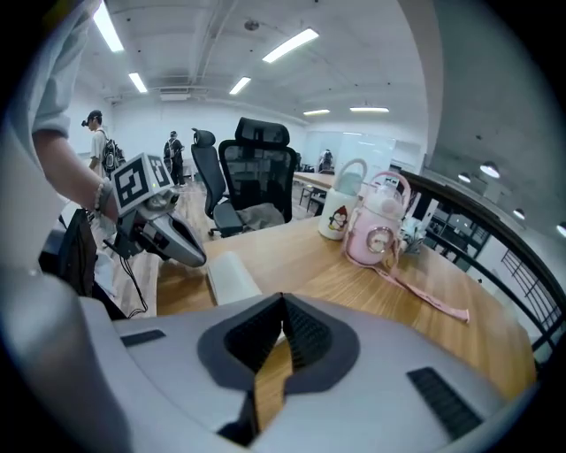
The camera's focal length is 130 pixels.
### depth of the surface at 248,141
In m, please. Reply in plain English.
Its depth is about 0.70 metres.

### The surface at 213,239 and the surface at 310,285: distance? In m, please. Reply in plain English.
The distance is about 1.54 metres.

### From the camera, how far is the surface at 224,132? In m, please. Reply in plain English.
3.82 metres, roughly.

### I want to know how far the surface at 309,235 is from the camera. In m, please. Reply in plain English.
Somewhere near 0.36 metres.

